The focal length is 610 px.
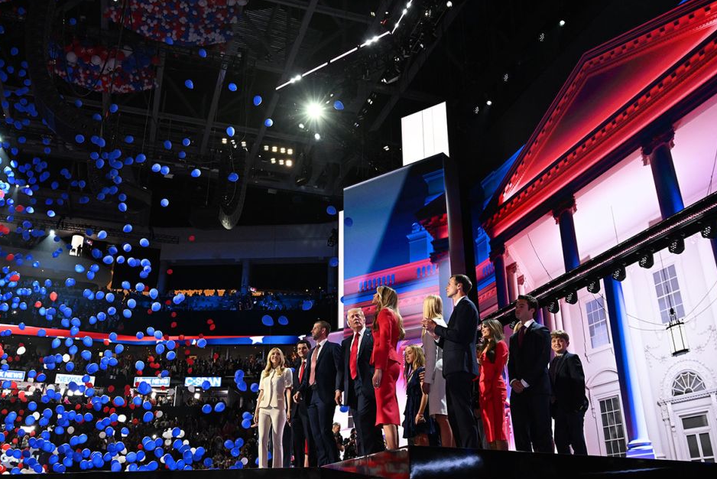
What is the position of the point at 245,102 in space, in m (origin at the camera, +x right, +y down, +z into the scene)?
(-2.05, -2.49, 10.92)

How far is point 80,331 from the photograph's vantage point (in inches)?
738

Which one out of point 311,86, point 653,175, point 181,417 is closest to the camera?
point 653,175

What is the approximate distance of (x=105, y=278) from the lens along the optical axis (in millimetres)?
22933

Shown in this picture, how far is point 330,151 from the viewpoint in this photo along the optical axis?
1314 cm

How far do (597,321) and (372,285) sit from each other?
12.4ft

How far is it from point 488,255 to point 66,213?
1235 cm

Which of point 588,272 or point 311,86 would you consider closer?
point 588,272

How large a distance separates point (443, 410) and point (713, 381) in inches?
105

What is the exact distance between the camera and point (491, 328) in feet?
15.7

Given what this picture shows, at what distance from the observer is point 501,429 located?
15.8ft

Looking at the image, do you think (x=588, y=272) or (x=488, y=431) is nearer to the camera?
(x=488, y=431)

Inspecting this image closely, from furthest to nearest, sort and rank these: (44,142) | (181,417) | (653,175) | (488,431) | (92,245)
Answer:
(92,245) > (181,417) > (44,142) > (653,175) > (488,431)

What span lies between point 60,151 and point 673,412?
1366 centimetres

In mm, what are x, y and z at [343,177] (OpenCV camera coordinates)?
(-358, -1431, 14174)

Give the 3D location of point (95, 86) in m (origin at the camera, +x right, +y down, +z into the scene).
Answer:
(-4.90, -2.85, 11.07)

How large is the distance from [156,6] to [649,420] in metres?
8.43

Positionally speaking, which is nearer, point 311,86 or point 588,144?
point 588,144

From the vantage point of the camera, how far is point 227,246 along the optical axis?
2095 centimetres

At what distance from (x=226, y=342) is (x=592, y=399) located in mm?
14539

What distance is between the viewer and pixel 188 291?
2162cm

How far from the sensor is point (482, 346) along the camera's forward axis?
17.4 feet

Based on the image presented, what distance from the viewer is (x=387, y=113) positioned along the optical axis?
12.5 metres
